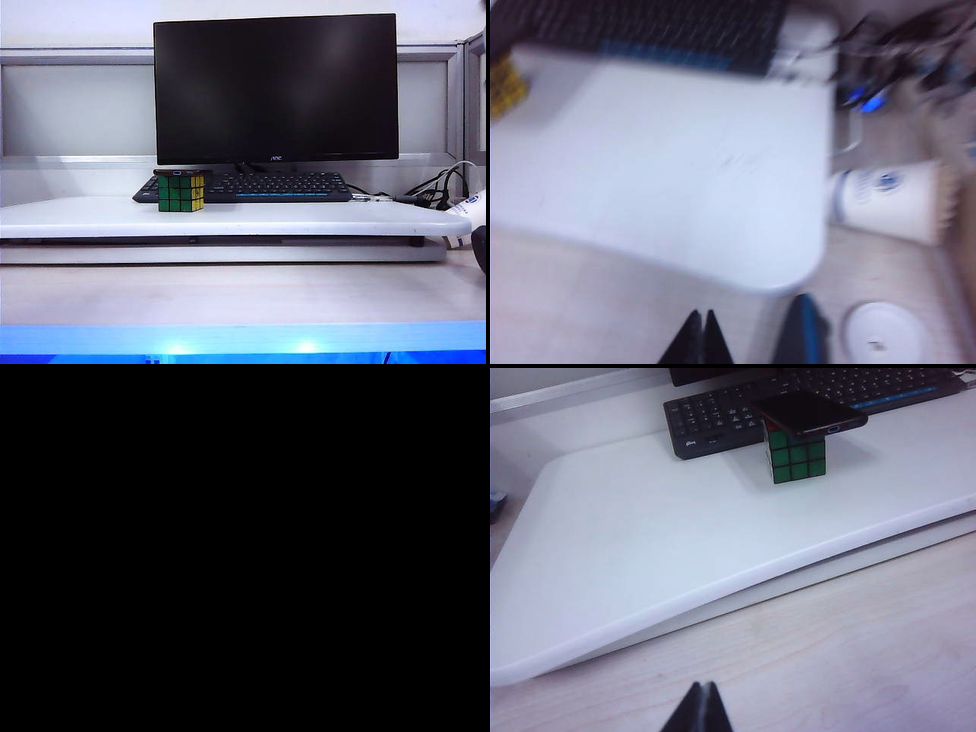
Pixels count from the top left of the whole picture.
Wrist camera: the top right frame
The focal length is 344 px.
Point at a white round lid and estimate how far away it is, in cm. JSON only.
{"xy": [880, 334], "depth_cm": 29.6}
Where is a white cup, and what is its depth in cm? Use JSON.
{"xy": [889, 200], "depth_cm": 30.4}
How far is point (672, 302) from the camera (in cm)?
31.6
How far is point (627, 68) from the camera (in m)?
0.47
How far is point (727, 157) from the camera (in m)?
0.36
